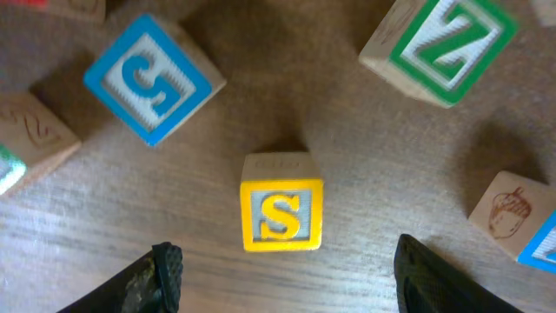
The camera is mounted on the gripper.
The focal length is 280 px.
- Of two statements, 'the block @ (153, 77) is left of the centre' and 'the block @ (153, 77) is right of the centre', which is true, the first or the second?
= the first
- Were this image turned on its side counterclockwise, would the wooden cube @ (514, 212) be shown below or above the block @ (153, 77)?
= above
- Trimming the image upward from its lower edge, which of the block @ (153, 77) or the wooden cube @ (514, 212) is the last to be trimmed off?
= the block
